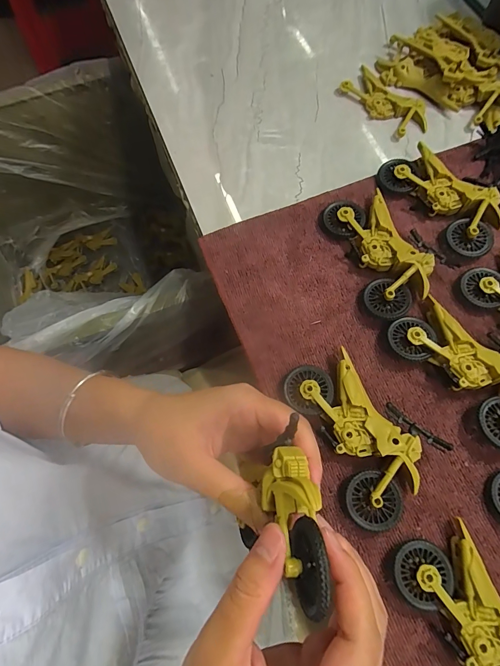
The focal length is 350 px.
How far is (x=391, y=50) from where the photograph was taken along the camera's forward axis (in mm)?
395

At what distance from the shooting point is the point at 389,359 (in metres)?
0.277

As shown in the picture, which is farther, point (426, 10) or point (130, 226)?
point (130, 226)

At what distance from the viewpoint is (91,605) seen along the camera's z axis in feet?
0.772

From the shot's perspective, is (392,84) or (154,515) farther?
(392,84)

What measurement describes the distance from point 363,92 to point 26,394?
0.426 m

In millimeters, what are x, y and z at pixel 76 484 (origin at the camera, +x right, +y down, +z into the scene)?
(-124, 108, 252)

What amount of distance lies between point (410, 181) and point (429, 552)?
291mm

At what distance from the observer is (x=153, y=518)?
1.019 feet

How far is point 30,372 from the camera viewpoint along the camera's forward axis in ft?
0.913

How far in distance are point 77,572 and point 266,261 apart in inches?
10.33

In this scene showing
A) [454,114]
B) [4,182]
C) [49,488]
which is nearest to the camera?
[49,488]

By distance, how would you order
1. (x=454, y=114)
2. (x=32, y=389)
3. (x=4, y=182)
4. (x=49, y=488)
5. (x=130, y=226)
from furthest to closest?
(x=130, y=226)
(x=4, y=182)
(x=454, y=114)
(x=32, y=389)
(x=49, y=488)

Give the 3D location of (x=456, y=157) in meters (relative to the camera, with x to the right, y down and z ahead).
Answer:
(0.196, -0.167, 0.336)

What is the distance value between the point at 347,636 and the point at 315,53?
49.6cm

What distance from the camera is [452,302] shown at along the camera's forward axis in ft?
0.955

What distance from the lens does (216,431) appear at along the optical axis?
20.8 cm

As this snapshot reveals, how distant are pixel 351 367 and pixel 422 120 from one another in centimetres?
27.5

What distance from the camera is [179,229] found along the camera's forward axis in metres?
0.799

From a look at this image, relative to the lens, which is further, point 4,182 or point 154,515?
point 4,182

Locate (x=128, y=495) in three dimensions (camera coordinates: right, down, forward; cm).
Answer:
(-10.2, 13.7, 29.9)

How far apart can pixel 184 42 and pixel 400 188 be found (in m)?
0.310

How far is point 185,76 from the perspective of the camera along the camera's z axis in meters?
0.394
